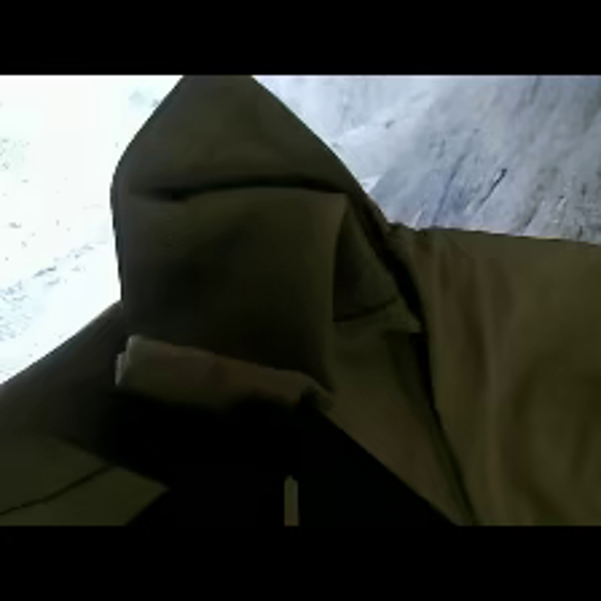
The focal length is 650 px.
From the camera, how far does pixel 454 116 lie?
0.290m

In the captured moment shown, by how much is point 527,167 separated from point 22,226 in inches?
9.18

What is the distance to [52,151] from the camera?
21.7 cm

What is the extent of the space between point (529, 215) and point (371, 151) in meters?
0.102

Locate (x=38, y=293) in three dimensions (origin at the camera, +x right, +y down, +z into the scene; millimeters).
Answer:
(-85, -6, 228)

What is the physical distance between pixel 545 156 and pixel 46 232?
23.8 cm

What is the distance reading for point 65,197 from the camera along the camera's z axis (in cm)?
22.3

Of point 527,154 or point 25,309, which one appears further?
point 527,154

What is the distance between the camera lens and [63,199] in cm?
22.3

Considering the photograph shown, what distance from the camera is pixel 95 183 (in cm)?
22.6

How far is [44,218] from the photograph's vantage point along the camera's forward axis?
0.222 meters

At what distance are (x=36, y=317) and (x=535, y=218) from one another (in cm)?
24.3

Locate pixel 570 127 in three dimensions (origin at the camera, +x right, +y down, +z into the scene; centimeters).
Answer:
(14.4, -9.1, 32.0)

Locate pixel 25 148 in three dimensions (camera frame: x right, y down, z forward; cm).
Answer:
(-8.4, -5.4, 21.3)

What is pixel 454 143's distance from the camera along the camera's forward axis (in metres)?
0.294

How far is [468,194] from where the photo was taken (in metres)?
0.306

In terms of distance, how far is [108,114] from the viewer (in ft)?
0.726

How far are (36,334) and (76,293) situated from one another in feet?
0.065

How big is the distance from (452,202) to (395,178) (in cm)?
3.5
